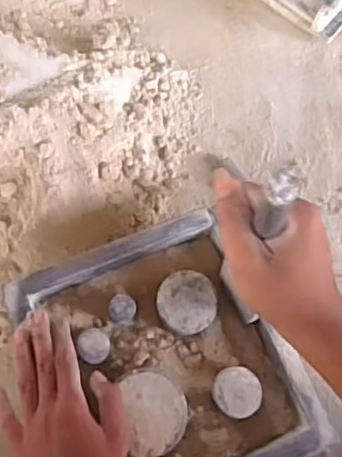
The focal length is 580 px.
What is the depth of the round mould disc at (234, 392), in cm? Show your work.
Opposite edges: (237, 365), (237, 420)
Actual span ~ 5.1 cm
Span in pixels = 420 - 365 = 55 px
Distance = focal length * actual span / span in pixels = 580 * 5.1 / 55 = 53.8 cm
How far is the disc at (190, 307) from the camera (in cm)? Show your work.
Opposite edges: (186, 270), (186, 337)
Actual span ~ 6.6 cm
Span in pixels = 337 - 270 = 67 px
Distance = focal length * actual span / span in pixels = 580 * 6.6 / 67 = 57.1 cm
